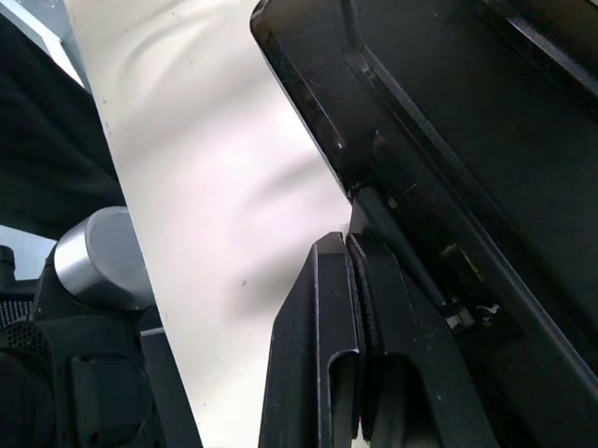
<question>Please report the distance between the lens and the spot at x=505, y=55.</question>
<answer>8.7 centimetres</answer>
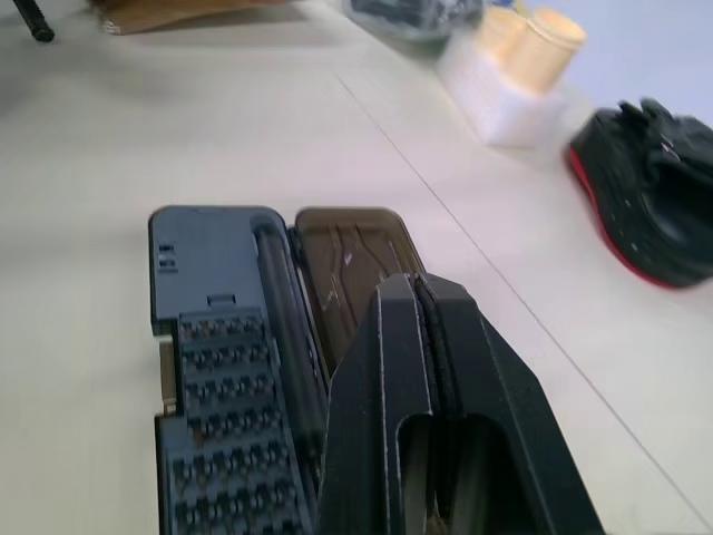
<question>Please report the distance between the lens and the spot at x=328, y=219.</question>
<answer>30.4 centimetres</answer>
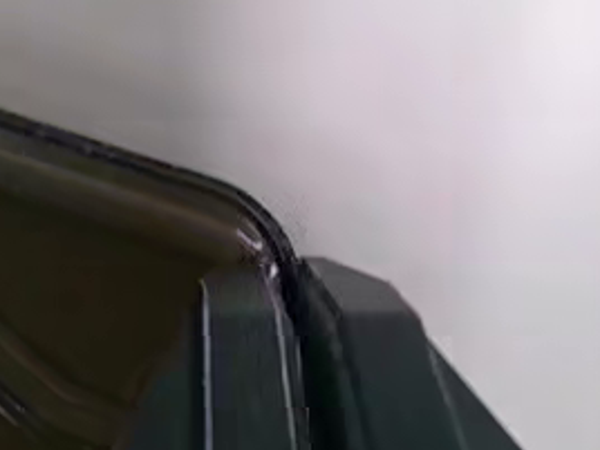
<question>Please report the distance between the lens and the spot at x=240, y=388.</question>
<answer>7.0 centimetres</answer>
